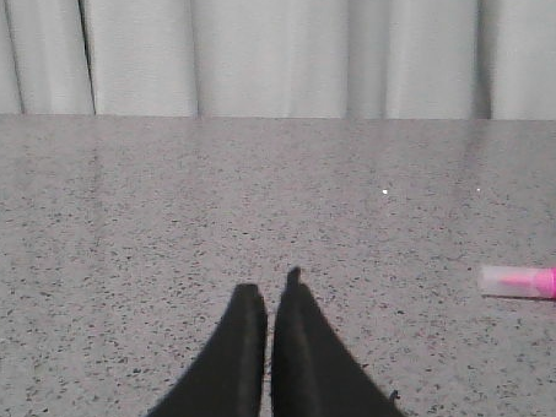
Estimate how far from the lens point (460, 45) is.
roughly 62.3 cm
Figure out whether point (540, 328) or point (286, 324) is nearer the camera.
point (286, 324)
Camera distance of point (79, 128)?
roughly 58.7 cm
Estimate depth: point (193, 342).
roughly 28.5 cm
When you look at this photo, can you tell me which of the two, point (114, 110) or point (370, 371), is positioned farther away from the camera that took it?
point (114, 110)
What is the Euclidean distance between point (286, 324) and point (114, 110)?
roughly 56.6 cm
